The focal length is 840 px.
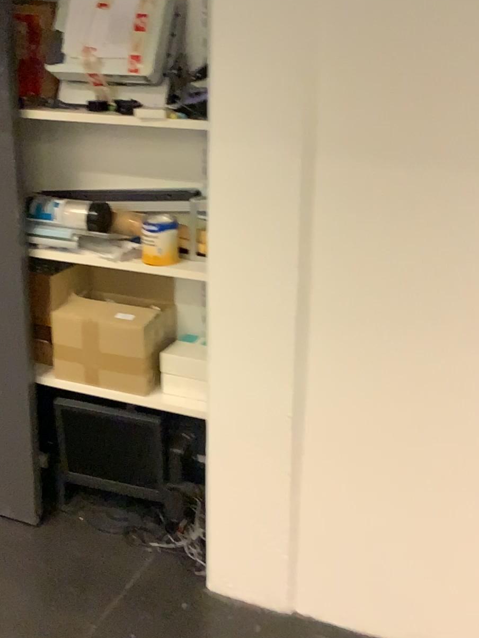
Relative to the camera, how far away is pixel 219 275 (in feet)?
6.67

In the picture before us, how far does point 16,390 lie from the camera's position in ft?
8.14

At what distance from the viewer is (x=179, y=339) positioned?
2384 mm

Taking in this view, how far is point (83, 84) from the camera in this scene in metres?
2.19

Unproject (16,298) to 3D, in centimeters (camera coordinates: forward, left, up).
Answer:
(241, 64, 6)

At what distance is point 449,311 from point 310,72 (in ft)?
1.98

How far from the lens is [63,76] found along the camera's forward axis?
2227 millimetres

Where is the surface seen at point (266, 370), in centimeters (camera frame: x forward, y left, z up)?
(207, -7, -12)

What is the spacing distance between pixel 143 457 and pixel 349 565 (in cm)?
69

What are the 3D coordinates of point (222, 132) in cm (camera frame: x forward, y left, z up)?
(191, 4, 43)

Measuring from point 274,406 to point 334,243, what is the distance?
1.43ft

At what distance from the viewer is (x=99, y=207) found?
247cm

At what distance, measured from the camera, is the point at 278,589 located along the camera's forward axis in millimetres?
2277

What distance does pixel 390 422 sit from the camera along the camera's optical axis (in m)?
2.02

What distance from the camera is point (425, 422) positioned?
198 centimetres

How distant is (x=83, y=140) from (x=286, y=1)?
3.05 feet

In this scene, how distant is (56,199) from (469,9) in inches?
54.6
